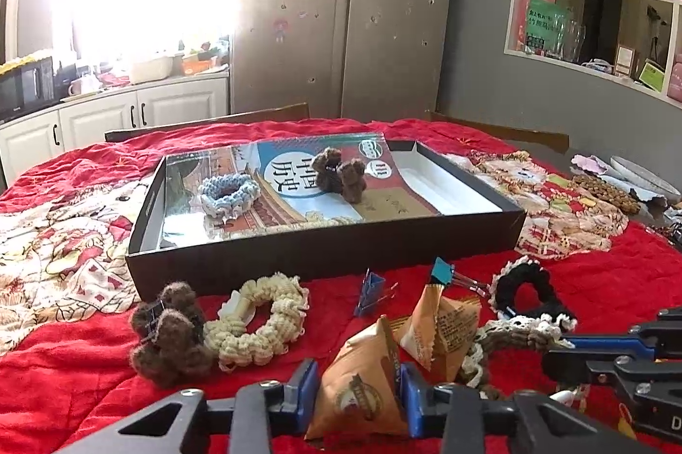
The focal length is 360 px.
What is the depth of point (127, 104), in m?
1.31
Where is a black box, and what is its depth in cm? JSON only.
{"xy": [347, 249], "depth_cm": 24.9}
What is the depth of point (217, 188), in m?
0.32
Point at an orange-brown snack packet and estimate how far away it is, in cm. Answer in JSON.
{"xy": [357, 392], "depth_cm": 12.7}
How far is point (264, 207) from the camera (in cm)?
32.8
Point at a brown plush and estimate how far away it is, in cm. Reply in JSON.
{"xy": [173, 357], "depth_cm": 15.9}
